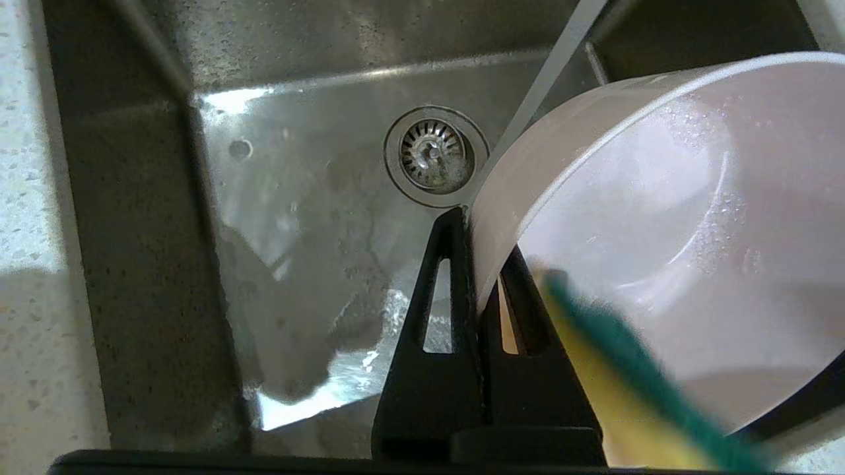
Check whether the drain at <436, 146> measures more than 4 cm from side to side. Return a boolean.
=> True
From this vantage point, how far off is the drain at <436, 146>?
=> 45.9 cm
